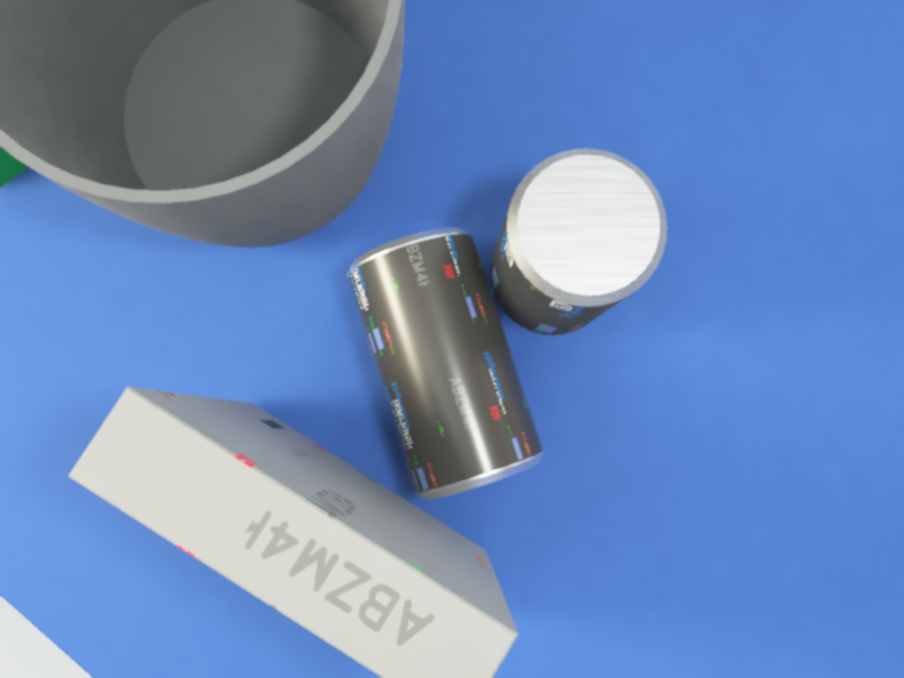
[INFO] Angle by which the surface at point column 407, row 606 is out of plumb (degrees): 90
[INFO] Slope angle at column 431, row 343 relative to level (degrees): 7
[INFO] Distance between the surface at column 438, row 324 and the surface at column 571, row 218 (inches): 3
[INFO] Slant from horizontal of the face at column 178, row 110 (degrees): 0
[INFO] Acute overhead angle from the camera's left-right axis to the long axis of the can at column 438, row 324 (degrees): 72
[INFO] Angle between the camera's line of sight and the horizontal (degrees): 84
